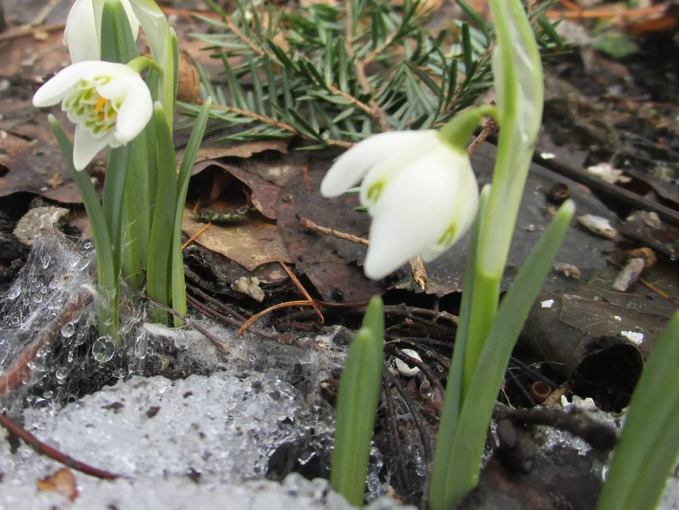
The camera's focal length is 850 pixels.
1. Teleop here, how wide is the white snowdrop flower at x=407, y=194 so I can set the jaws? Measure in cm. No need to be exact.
2 cm
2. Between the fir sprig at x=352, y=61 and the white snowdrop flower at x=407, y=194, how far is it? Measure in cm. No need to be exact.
12 cm
